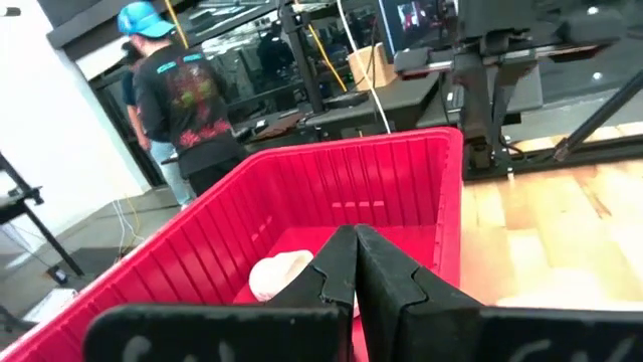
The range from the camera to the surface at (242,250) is 66.0 cm.
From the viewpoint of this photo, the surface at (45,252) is 388.9 cm away.
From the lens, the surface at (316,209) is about 75.8 cm away.
